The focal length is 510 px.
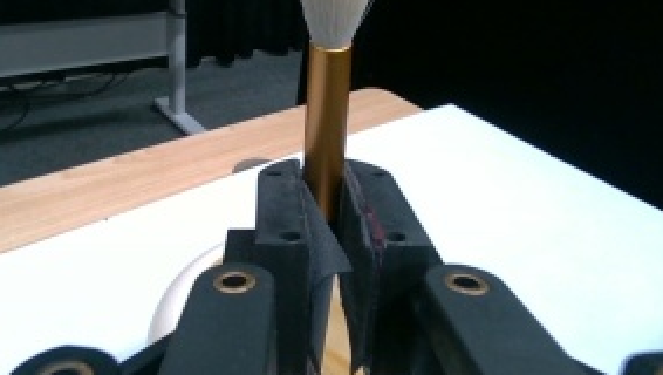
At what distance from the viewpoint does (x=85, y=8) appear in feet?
4.880

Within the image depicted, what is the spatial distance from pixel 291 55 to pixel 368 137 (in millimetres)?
2191

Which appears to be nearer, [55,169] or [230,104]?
[55,169]

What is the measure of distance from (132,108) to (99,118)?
135 mm

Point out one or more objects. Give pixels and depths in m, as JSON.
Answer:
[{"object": "brush", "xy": [329, 111], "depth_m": 0.097}]

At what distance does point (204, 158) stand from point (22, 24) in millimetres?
1279

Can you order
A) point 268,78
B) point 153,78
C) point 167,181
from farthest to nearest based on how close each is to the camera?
point 268,78 → point 153,78 → point 167,181

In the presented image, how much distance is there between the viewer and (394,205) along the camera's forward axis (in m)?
0.093

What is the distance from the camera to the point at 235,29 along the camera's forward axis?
2.231 m

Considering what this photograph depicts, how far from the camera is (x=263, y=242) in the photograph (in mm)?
78

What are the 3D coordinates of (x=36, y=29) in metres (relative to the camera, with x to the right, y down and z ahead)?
(-0.853, -0.458, 1.368)

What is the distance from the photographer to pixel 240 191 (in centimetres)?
38.2

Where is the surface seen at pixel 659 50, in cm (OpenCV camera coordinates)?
(55.3, -23.4, 93.2)

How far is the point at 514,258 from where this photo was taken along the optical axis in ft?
1.232

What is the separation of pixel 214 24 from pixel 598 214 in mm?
1987

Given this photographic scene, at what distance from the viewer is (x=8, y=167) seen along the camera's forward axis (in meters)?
1.418

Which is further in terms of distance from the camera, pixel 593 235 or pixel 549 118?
pixel 549 118

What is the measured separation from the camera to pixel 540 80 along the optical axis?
1.105 metres
